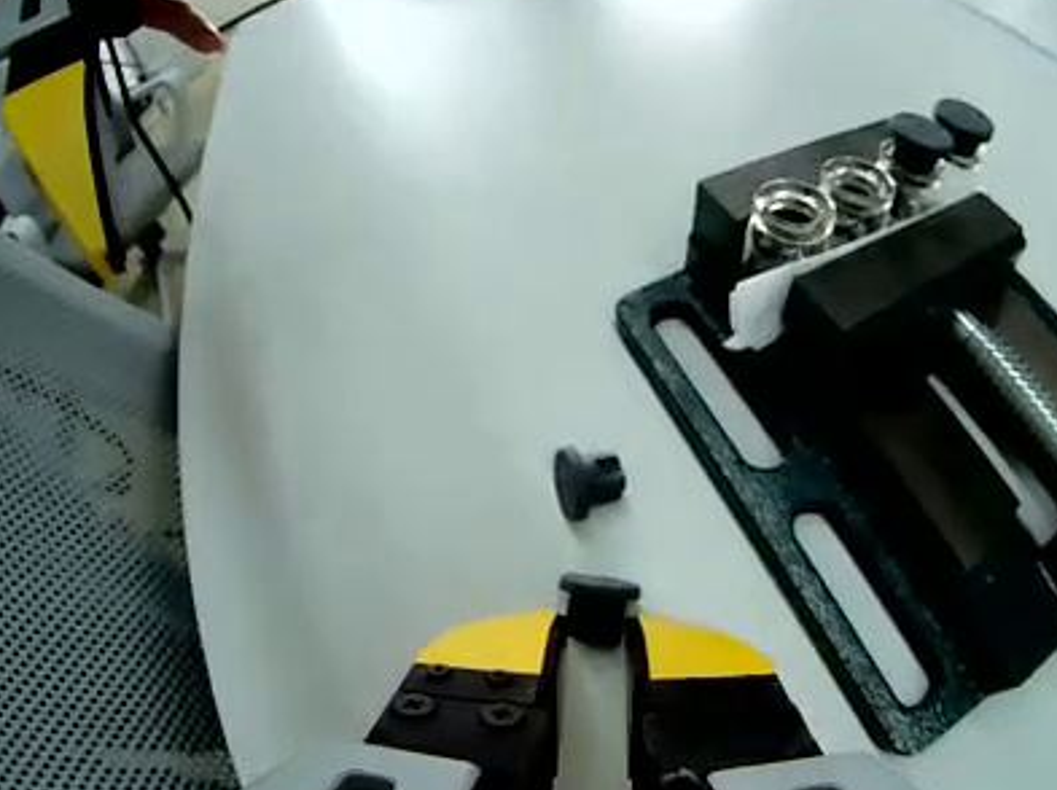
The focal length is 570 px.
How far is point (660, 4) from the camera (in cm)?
33.5
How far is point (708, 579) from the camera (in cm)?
12.9
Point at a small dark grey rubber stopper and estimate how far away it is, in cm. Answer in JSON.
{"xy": [590, 479], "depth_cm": 13.5}
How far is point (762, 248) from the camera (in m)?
0.133
